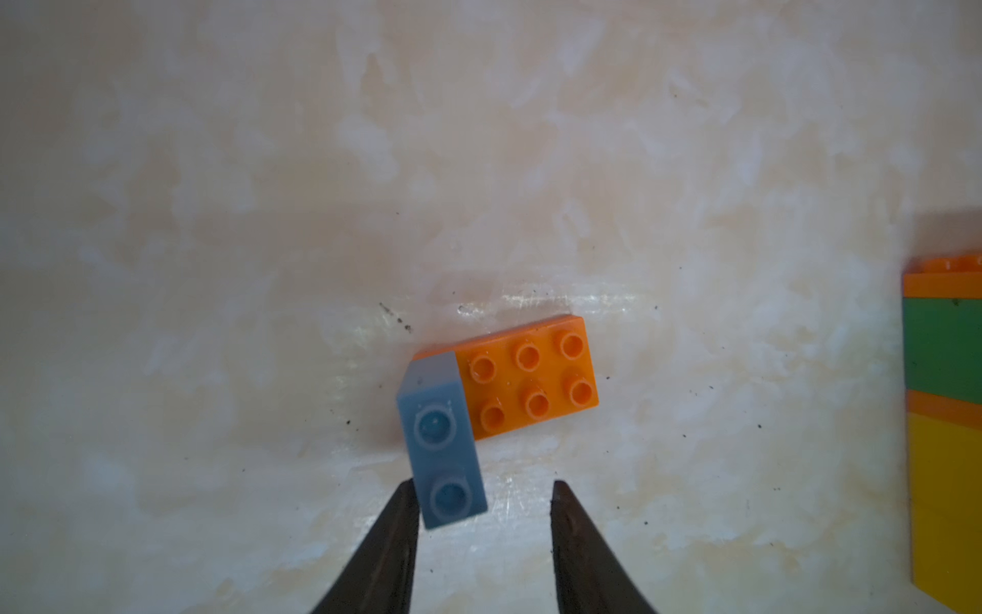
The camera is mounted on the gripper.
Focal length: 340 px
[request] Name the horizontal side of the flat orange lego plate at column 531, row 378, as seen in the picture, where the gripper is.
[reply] left
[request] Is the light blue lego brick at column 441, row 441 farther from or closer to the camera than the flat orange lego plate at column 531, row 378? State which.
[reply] closer
